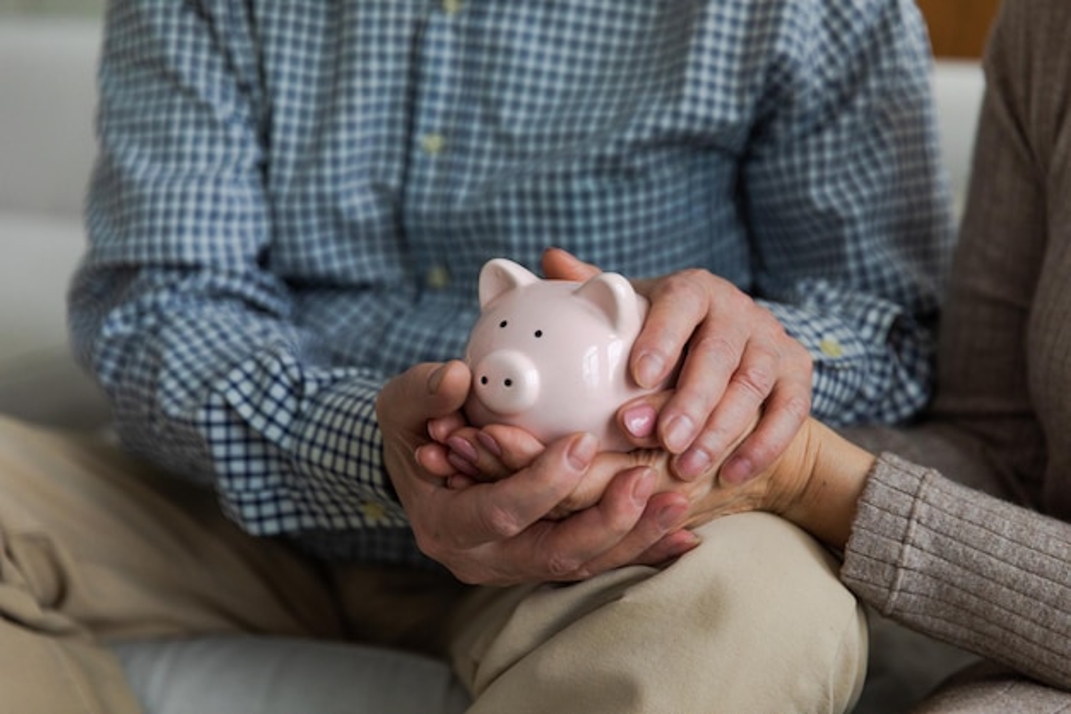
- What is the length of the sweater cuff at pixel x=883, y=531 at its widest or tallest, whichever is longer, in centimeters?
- 7.0 cm
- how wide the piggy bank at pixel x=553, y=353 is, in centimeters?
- 7.9 cm
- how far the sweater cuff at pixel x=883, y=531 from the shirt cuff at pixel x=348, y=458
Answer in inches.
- 11.3 in
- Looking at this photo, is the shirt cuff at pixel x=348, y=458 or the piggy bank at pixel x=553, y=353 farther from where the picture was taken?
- The shirt cuff
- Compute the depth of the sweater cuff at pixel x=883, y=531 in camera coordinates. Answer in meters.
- 0.901 m
